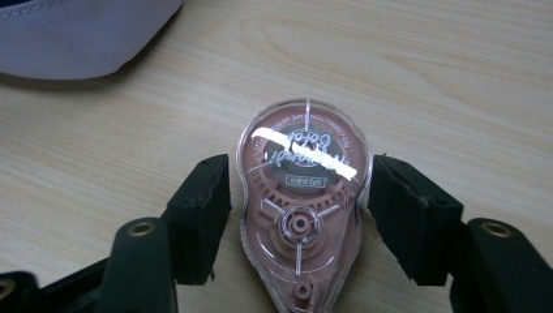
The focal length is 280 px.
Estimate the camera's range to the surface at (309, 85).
The surface at (309, 85) sits about 5.6 inches away.
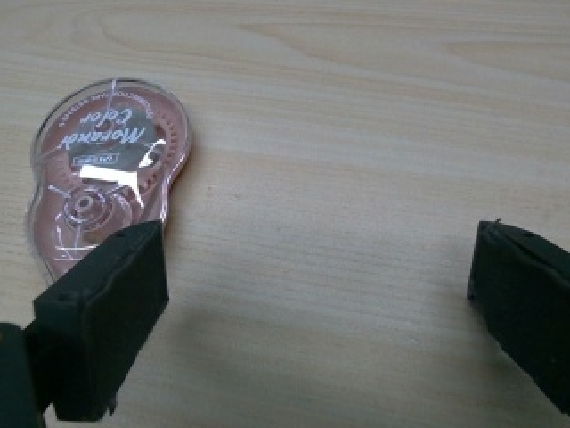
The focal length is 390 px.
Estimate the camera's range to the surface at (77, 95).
The surface at (77, 95) sits about 5.3 inches away.
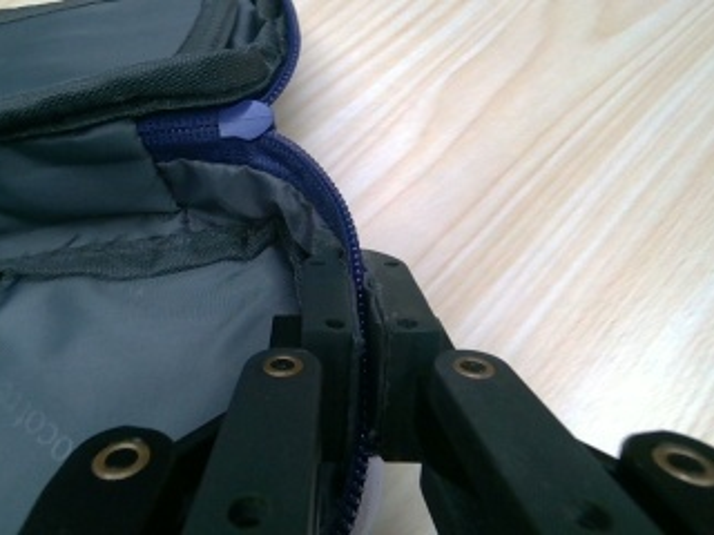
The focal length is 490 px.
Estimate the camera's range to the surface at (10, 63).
The surface at (10, 63) sits about 6.2 inches away.
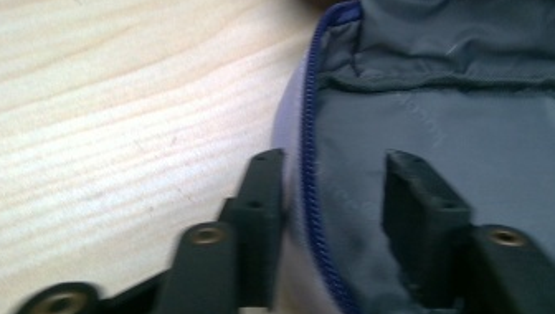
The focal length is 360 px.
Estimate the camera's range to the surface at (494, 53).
The surface at (494, 53) sits about 6.1 inches away.
